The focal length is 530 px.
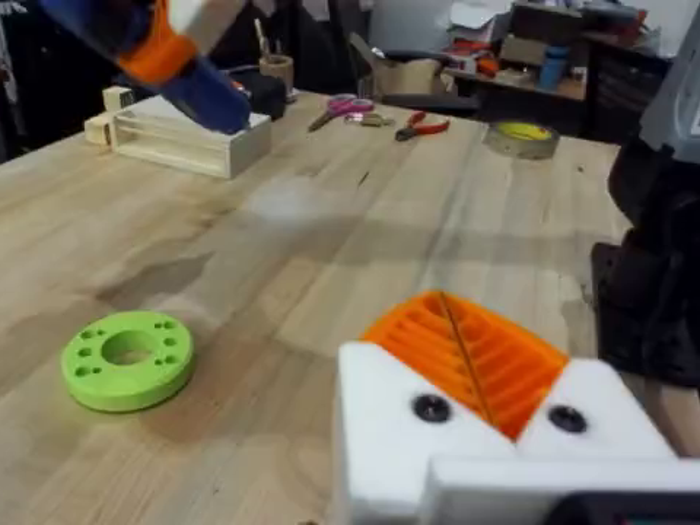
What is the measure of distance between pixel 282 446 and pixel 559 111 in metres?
2.33

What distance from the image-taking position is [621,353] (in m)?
0.43

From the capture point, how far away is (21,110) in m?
2.25

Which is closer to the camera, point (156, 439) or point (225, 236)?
point (156, 439)

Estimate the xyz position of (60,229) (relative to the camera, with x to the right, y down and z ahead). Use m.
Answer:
(-0.297, -0.034, 0.525)

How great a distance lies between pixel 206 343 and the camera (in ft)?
1.33

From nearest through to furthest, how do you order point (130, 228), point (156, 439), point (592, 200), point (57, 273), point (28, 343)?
1. point (156, 439)
2. point (28, 343)
3. point (57, 273)
4. point (130, 228)
5. point (592, 200)

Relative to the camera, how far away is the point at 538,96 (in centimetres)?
232.9

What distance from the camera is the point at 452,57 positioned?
7.191 feet

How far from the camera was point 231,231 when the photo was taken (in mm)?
553

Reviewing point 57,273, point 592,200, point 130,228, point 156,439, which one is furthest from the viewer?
point 592,200

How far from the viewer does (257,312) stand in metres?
0.44

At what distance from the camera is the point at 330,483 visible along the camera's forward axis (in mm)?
315

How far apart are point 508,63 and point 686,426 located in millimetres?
2272

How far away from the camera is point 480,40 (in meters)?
2.46

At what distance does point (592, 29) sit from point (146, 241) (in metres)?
2.28

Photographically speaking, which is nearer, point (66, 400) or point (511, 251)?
point (66, 400)

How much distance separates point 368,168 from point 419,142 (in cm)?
14.3

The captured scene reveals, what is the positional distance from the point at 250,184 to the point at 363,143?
23.1cm

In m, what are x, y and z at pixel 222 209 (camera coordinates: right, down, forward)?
(-0.145, -0.060, 0.593)

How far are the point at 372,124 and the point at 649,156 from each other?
1.763ft

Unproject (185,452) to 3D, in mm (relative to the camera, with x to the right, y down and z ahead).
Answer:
(-102, 118, 322)
